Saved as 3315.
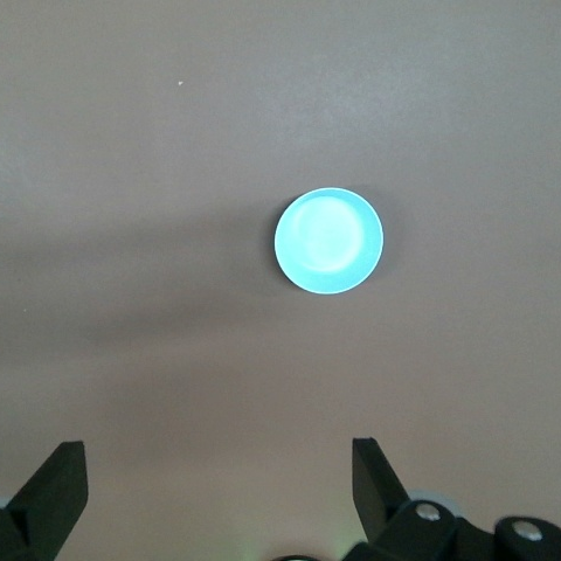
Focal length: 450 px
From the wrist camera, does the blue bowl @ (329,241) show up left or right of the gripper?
right

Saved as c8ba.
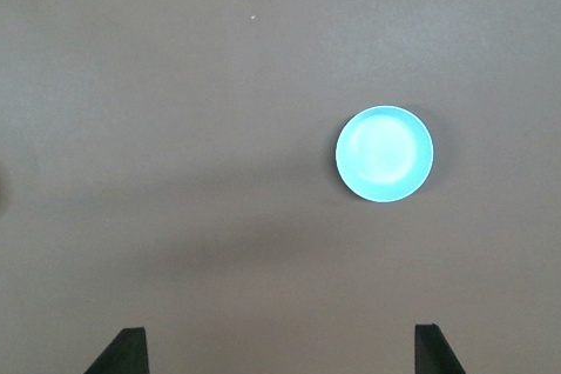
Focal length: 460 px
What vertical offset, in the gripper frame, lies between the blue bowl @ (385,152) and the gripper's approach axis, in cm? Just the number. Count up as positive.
3.0

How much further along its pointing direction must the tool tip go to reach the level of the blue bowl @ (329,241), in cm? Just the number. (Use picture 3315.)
37.7

